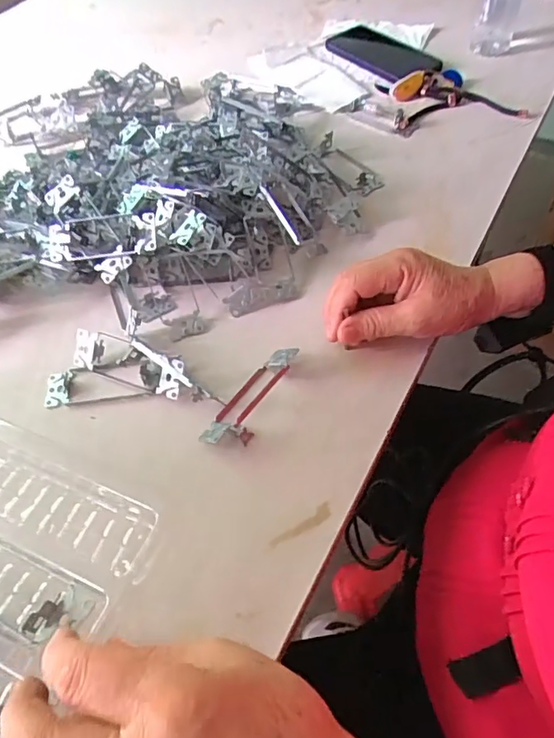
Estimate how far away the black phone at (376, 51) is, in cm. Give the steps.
Edge pixels: (342, 31), (438, 71)
True span across the line of sight ≈ 14.6 cm
Span in the image = √((438 − 342)² + (71 − 31)²) = 104 px
Focal length ≈ 520 px
Depth = focal length × true span / span in the image = 520 × 14.6 / 104 = 73.0 cm
